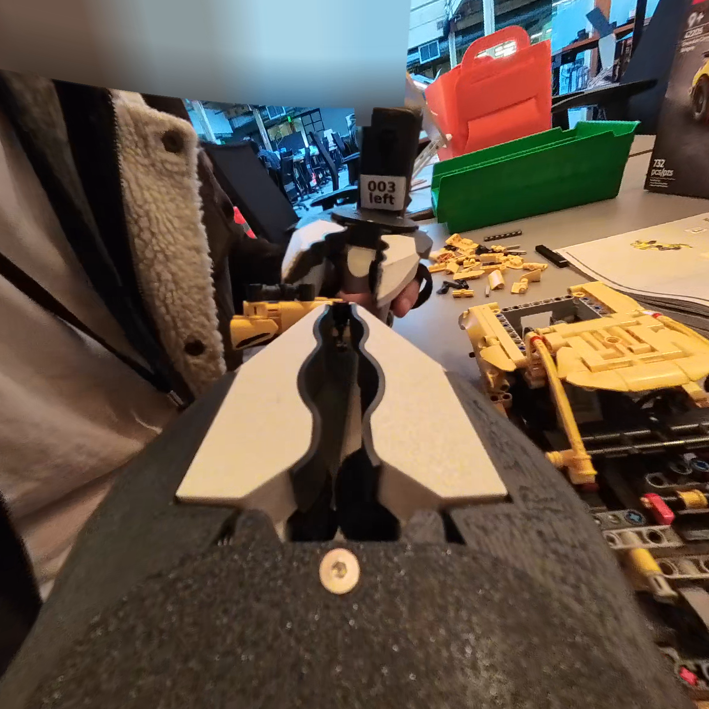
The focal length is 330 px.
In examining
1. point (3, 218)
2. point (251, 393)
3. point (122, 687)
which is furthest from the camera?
point (3, 218)

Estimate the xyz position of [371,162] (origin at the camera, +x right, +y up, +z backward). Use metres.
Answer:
(0.014, 0.157, -0.265)

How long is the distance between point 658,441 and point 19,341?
350 millimetres

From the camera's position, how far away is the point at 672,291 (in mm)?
282

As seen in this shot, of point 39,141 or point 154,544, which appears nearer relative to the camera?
point 154,544

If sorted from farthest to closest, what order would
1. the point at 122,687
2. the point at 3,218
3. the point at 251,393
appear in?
the point at 3,218
the point at 251,393
the point at 122,687

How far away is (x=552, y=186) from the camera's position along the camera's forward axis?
0.54m

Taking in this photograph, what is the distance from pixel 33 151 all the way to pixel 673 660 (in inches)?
15.68

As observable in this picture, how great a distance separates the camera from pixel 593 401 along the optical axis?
0.20m

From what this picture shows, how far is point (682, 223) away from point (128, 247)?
594 millimetres

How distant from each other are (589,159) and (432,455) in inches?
25.29

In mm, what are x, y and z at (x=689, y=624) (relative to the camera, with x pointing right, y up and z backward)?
(121, -97, -127)

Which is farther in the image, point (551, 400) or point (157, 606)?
point (551, 400)

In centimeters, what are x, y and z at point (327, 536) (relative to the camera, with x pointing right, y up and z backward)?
(-1.6, -10.4, -19.5)

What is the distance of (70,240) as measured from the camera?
21.5cm

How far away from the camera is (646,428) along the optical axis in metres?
0.17

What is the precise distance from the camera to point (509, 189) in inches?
21.49

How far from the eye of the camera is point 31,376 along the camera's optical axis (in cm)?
20.0

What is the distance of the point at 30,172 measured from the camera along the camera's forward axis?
0.659 feet

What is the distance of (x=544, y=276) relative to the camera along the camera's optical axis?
1.299 ft

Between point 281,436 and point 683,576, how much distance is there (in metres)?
0.17

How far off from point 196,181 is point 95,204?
0.224ft

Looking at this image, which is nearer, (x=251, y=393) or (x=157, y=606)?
(x=157, y=606)
